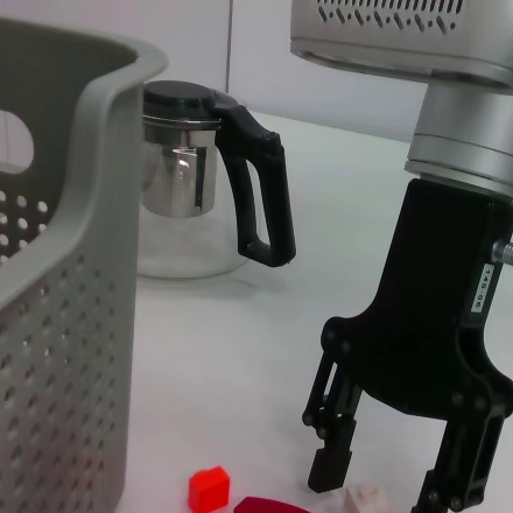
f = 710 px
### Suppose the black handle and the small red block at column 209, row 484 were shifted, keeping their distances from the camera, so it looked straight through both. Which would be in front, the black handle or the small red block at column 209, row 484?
The small red block

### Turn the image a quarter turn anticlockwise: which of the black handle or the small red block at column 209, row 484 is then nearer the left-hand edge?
The black handle

